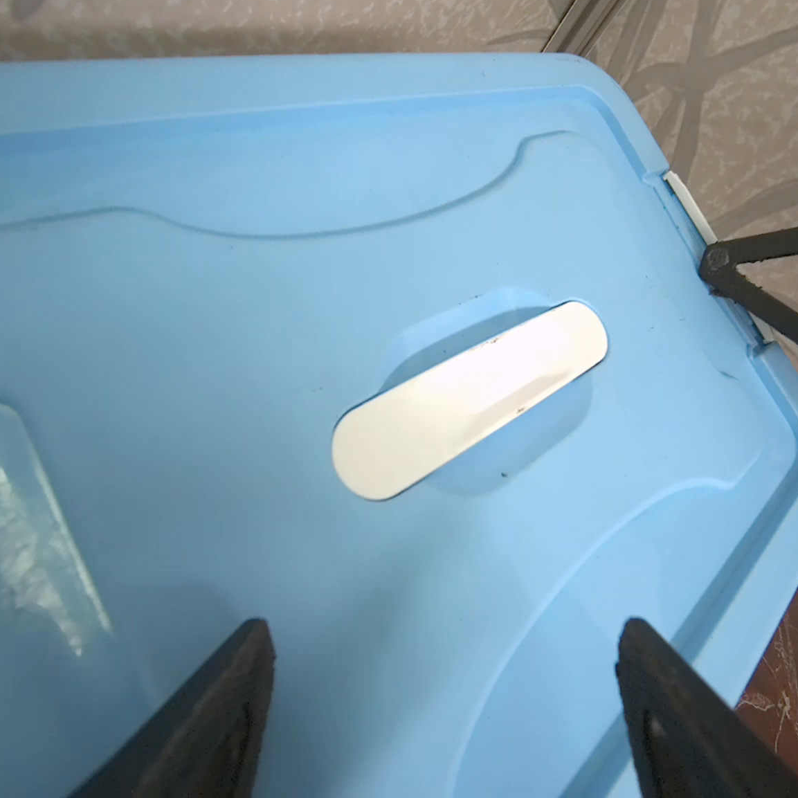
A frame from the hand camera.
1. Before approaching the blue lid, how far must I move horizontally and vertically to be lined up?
Translate 3.0 inches left and 2.4 inches up.
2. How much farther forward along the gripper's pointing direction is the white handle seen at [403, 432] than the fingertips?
Roughly 1.9 inches.
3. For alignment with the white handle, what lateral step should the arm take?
It comes to 0.4 inches left.
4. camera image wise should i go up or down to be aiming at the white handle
Up, toward the white handle.
